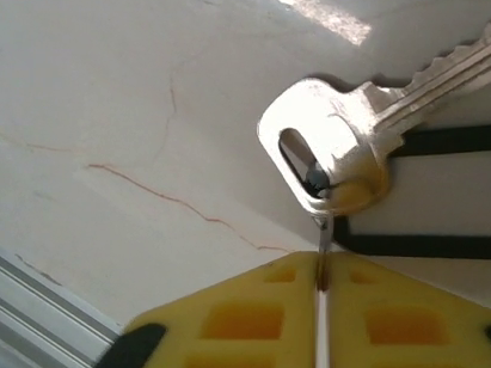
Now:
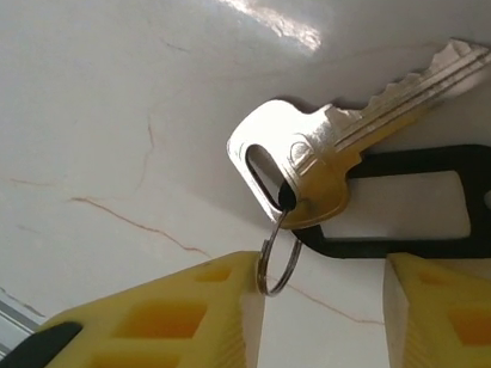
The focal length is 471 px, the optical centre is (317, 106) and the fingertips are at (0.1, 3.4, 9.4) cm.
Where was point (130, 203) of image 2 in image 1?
[151, 172]
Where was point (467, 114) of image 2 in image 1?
out of view
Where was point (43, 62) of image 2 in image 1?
[58, 19]
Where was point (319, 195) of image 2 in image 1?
[356, 180]
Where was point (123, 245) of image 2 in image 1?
[143, 215]
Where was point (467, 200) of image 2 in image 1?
out of view
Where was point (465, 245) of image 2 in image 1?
out of view
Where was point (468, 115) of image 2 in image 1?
out of view
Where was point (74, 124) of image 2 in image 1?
[91, 86]
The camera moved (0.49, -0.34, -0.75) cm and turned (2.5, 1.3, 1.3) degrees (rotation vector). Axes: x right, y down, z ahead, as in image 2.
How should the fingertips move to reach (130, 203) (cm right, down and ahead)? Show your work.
Match in image 1: (151, 172)
Lens distortion: small
Without the rotation = (151, 172) rotated by (-2.5, -1.3, -1.3) degrees = (139, 198)
Disparity in x = 139 − 130 = 9 px, too small to triangulate
Depth by eye ≈ 11.5 cm
Right of the camera = (x − centre x) × depth / focal length = (130 − 317) × 11.5 / 471 = -4.6 cm
Down from the camera = (y − centre y) × depth / focal length = (203 − 106) × 11.5 / 471 = 2.4 cm
From the fingertips = (right, down, depth) − fingertips = (-4.6, 2.4, 11.5) − (0.1, 3.4, 9.4) = (-4.7, -1.0, 2.1) cm
Between the fingers? no
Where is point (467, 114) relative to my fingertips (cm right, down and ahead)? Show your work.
Match in image 1: out of view, so can't triangulate
Depth by eye ≈ 7.6 cm
Right of the camera = (x − centre x) × depth / focal length = (467 − 317) × 7.6 / 471 = 2.4 cm
Down from the camera = (y − centre y) × depth / focal length = (114 − 106) × 7.6 / 471 = 0.1 cm
From the fingertips = (right, down, depth) − fingertips = (2.4, 0.1, 7.6) − (0.1, 3.4, 9.4) = (2.3, -3.3, -1.8) cm
Between the fingers? no
